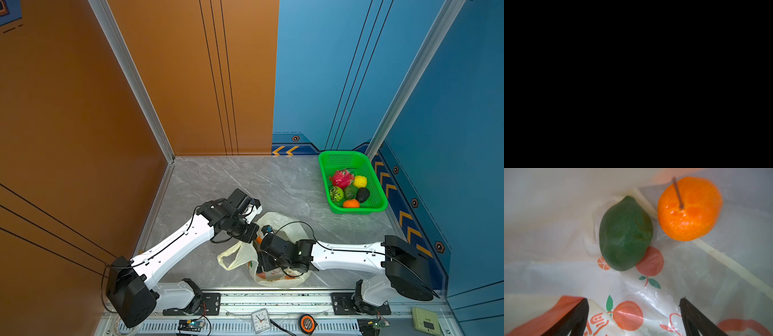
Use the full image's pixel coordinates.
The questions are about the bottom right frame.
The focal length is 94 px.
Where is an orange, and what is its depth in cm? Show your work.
Position in the image: (689, 208)
Opposite edges: (678, 187), (704, 235)
Apparent size = √((704 - 678)² + (235 - 187)²) = 55 px
Real size ≈ 5.2 cm
Depth = focal length · real size / apparent size = 94 · 5.2 / 55 = 8.9 cm
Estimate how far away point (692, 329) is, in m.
0.079
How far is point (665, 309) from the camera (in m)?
0.135
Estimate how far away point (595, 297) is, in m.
0.187
